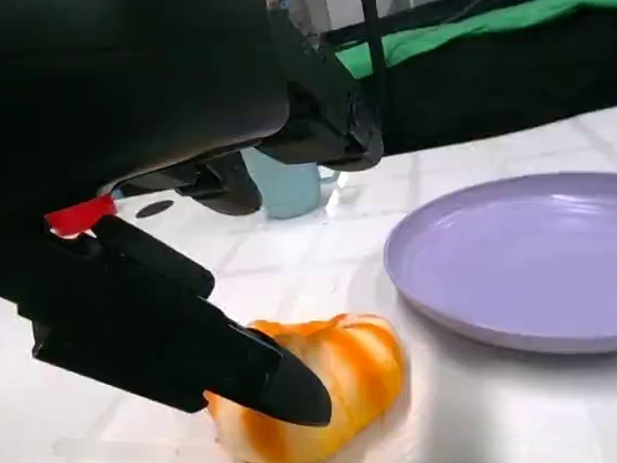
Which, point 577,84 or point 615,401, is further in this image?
point 577,84

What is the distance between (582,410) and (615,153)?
1.045 ft

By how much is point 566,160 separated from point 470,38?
1.406 feet

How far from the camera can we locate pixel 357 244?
394 millimetres

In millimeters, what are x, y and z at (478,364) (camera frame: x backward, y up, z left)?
(-233, -71, -90)

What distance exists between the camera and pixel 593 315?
0.778ft

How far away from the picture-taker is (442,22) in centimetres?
92.6

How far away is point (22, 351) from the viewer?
0.384m

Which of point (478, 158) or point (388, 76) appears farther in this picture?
point (388, 76)

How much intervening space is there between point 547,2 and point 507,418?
83.6 cm

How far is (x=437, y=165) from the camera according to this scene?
0.514m

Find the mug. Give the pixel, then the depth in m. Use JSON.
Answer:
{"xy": [289, 187], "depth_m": 0.478}

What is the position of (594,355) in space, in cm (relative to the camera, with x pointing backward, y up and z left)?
(-21.8, -6.2, -14.2)

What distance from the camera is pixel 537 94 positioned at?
0.744m

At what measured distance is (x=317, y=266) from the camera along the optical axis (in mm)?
377

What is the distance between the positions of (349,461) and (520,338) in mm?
99

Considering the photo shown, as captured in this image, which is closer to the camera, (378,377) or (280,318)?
(378,377)

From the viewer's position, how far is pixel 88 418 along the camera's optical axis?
0.277 meters
